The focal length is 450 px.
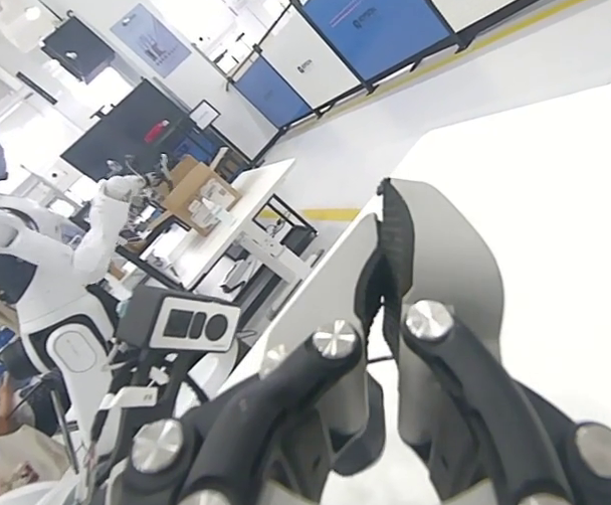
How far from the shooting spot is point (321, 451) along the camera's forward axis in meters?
0.089

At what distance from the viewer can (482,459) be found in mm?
69

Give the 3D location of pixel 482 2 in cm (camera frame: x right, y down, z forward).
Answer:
(115.7, -165.1, 261.1)

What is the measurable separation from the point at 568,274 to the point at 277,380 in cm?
32.3

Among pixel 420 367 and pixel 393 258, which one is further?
pixel 393 258

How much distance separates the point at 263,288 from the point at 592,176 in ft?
7.156

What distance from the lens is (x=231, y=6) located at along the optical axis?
530.5 cm

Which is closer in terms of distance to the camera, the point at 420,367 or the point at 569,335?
the point at 420,367

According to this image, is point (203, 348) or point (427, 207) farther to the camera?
point (203, 348)

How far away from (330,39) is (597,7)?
2453mm

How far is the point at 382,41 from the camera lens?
349.8cm

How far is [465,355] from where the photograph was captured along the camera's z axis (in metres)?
0.078

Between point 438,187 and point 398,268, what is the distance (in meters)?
0.518

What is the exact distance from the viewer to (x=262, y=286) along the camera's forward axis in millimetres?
2501

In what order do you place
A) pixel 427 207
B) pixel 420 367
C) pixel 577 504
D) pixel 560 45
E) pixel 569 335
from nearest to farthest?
pixel 577 504 → pixel 420 367 → pixel 427 207 → pixel 569 335 → pixel 560 45

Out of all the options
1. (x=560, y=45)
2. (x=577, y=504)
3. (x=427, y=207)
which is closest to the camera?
(x=577, y=504)

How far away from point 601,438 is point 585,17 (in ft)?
8.507

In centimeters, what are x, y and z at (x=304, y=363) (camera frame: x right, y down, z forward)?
(0.1, 2.0, 8.6)

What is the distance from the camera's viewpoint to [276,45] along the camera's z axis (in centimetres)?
447.0

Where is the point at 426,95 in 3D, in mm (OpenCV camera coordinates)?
(860, -1114, 2968)

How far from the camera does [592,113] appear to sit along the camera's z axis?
1.367 feet

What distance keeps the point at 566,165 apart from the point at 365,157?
2786mm

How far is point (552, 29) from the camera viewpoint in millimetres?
2093
